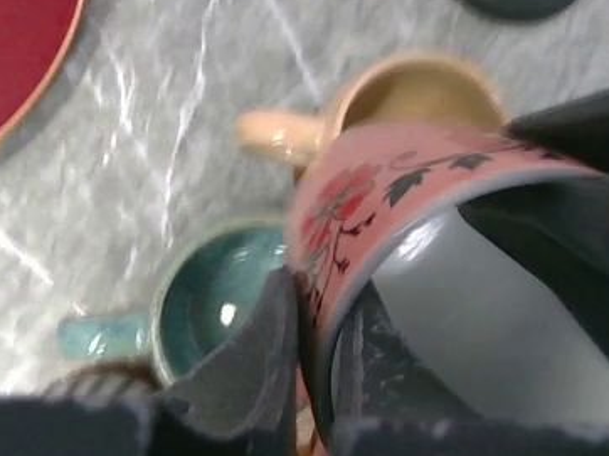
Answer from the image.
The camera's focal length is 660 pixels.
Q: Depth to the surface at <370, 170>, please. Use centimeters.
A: 14.2 cm, roughly.
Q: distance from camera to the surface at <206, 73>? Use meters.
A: Roughly 0.388 m.
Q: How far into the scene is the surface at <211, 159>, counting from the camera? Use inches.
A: I'd say 15.1 in.
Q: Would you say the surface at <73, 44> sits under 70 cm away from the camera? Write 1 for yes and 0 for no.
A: 1
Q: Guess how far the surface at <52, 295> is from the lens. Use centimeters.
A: About 37.0 cm.
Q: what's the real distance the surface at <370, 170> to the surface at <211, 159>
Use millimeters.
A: Roughly 252 mm.
